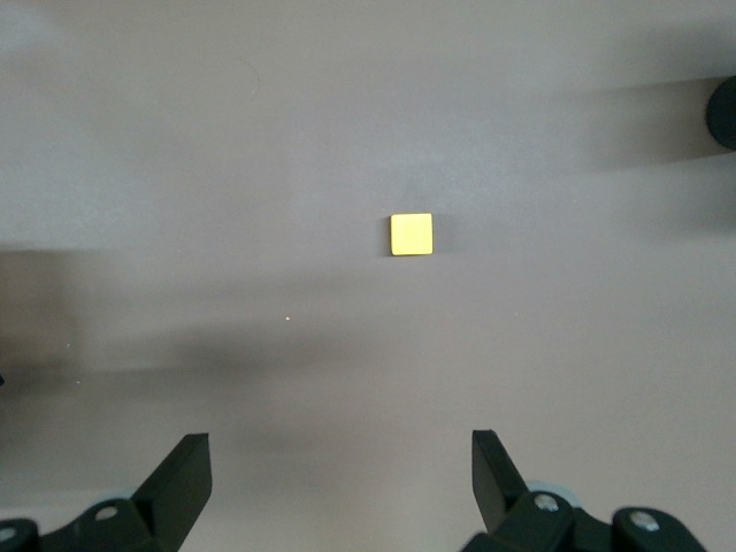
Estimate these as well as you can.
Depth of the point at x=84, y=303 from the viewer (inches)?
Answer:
24.1 in
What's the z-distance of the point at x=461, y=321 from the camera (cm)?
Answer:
60.5 cm
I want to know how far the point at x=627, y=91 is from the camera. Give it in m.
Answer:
0.559 m
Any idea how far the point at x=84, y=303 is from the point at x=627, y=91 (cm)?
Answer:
77.3 cm
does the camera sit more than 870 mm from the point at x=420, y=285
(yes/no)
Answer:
no
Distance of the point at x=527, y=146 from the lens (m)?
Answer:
0.571 m
